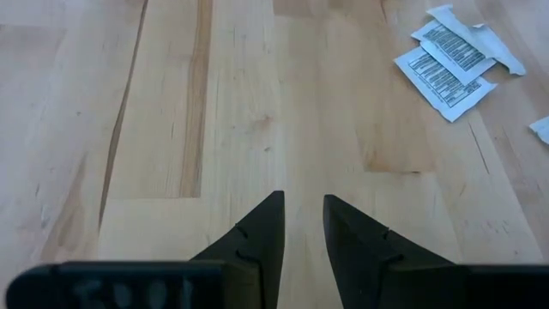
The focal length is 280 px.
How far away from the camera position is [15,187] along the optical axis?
0.13 metres

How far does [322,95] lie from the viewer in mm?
172

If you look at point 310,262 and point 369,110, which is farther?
point 369,110

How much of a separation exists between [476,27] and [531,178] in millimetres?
127

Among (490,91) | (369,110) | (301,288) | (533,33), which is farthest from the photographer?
(533,33)

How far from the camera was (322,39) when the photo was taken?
193 mm

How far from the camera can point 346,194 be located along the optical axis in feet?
0.48

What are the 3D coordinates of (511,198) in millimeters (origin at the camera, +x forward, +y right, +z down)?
(156, 133, 24)

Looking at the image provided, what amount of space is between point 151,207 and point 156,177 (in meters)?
0.01

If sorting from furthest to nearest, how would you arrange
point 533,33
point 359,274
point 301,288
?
point 533,33, point 301,288, point 359,274

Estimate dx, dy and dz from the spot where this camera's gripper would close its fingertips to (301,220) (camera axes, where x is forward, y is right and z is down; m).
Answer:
(0.027, 0.002, 0.012)

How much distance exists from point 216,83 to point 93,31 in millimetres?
86

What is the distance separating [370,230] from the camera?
0.245ft

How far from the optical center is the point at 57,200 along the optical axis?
0.415 feet

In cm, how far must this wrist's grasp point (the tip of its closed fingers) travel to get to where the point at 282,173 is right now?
3.9

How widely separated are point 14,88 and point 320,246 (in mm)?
181

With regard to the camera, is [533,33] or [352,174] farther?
[533,33]

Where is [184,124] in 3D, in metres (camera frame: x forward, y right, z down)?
(0.151, -0.051, -0.018)

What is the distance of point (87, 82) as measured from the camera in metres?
0.15

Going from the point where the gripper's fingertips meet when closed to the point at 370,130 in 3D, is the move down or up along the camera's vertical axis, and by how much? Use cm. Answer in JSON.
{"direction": "up", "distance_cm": 3.4}

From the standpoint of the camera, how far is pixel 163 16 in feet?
0.60

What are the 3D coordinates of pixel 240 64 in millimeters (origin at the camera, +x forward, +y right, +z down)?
(174, -23, -58)

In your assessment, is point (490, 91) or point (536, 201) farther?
point (490, 91)

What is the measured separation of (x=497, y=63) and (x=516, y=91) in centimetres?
2.6

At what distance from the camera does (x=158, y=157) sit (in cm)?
14.1

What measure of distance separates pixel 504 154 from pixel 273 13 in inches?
6.99

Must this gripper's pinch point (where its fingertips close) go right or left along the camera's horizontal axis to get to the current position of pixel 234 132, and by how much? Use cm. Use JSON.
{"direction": "left", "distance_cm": 3.3}
